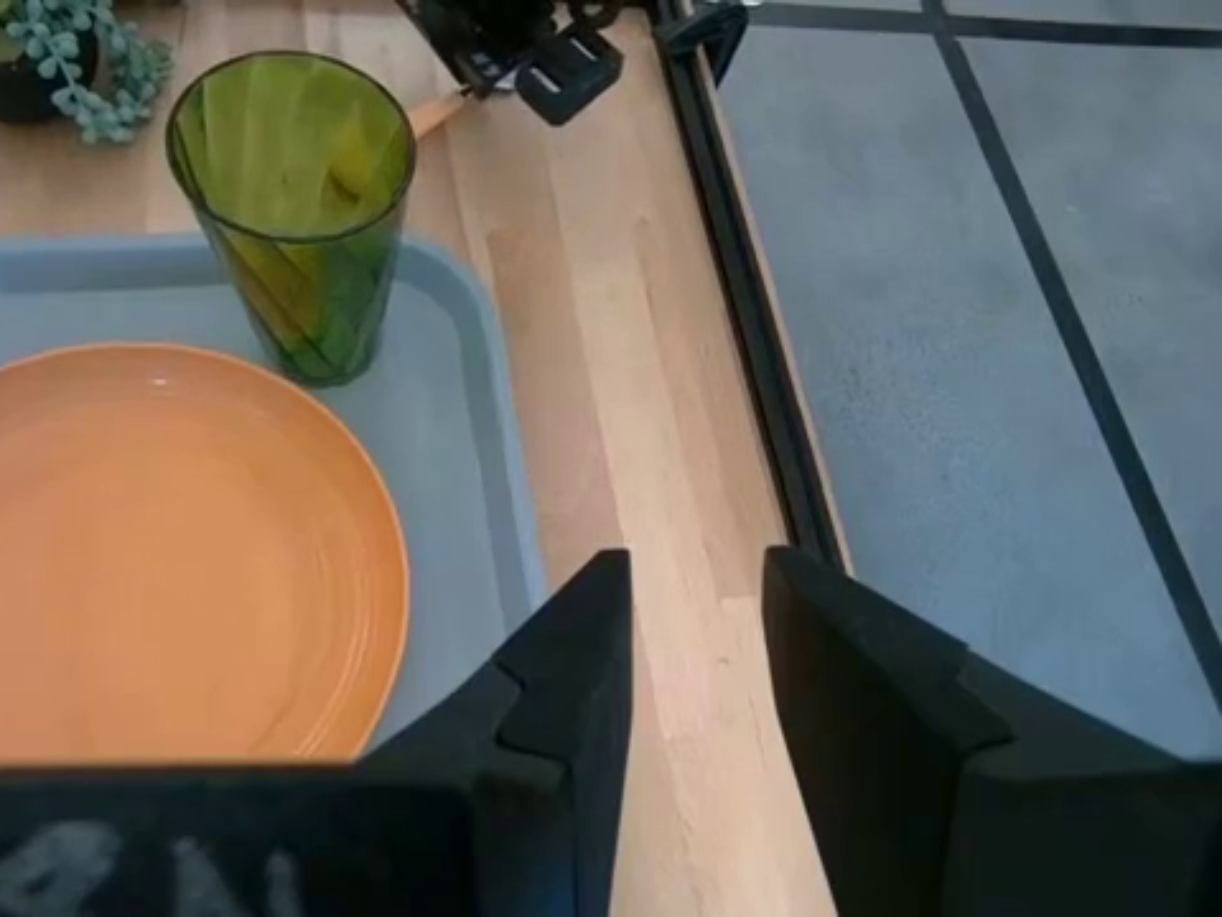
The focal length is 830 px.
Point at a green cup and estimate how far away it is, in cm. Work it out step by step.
Position in the image: (288, 128)
Edge pixels: (219, 258), (412, 151)
Size in the image = sqrt((412 - 219)**2 + (258 - 151)**2) = 221 px
Actual size ~ 9.0 cm
Distance from the camera = focal length * actual size / size in the image = 830 * 9.0 / 221 = 33.8 cm
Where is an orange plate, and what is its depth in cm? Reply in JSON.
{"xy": [108, 576], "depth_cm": 38.0}
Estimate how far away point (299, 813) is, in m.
0.034
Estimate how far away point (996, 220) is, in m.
1.752
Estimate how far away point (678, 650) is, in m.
0.444
